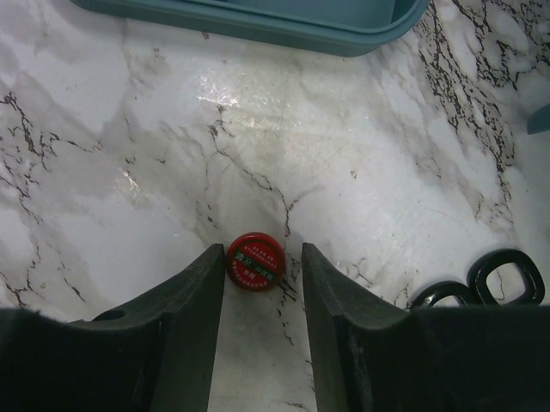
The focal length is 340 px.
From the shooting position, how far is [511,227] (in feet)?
0.51

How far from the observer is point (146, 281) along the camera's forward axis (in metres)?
0.15

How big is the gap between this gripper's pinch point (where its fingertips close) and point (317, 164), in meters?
0.05

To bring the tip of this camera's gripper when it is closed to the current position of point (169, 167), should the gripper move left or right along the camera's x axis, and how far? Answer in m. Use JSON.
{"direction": "left", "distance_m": 0.042}

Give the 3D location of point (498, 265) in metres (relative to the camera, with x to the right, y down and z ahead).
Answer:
(0.102, 0.027, 0.154)

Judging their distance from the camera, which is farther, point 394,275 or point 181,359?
point 394,275

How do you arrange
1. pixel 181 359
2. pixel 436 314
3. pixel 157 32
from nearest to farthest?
pixel 436 314
pixel 181 359
pixel 157 32

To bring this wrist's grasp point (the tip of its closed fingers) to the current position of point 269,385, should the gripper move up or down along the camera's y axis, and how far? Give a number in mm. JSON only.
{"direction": "down", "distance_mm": 65}

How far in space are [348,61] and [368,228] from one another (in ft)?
0.25

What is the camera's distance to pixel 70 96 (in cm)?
14.7

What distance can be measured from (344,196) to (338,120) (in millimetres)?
34

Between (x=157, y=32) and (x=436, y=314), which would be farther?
(x=157, y=32)

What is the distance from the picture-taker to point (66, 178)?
14.9 cm

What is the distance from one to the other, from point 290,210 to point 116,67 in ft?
0.33

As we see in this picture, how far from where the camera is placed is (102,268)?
0.502 feet

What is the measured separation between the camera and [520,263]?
0.507 ft

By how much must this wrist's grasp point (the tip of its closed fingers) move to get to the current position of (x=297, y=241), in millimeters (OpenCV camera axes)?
(15, -4, 5)

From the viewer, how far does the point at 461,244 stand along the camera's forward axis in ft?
0.51

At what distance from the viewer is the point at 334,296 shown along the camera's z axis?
3.43 inches

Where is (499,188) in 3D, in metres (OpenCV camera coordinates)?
(0.103, -0.009, 0.155)

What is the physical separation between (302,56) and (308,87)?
0.01 metres

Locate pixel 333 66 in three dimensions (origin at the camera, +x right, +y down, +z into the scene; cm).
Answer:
(2.5, -6.3, 14.9)

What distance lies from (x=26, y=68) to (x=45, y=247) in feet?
0.26

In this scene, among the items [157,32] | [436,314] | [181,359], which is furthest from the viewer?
[157,32]

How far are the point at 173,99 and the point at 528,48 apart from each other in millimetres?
161

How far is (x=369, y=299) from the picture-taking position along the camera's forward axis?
0.08 m
